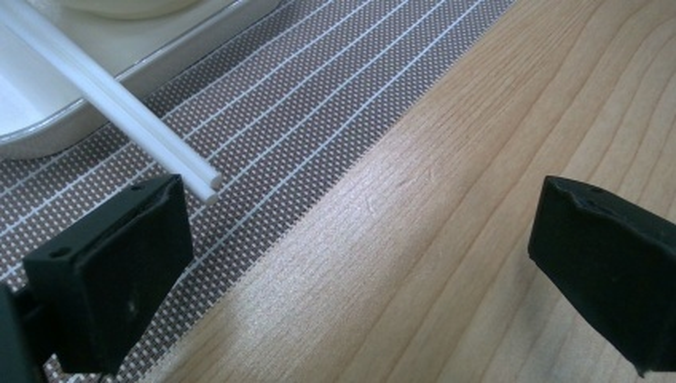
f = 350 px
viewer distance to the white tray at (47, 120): 10.0 centimeters
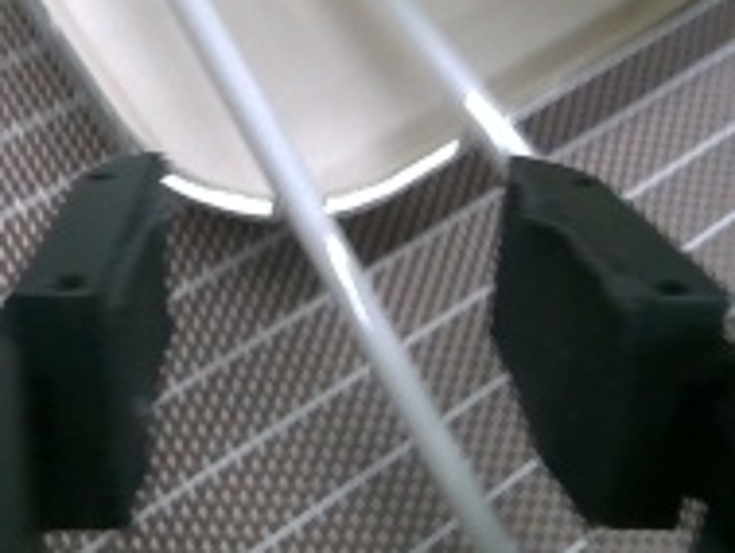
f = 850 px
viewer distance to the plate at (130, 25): 14.1 centimeters
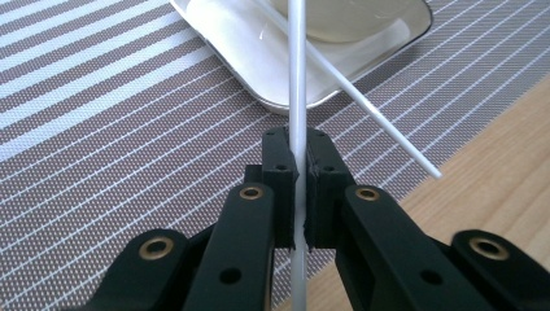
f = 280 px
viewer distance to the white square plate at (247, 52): 19.6 centimeters
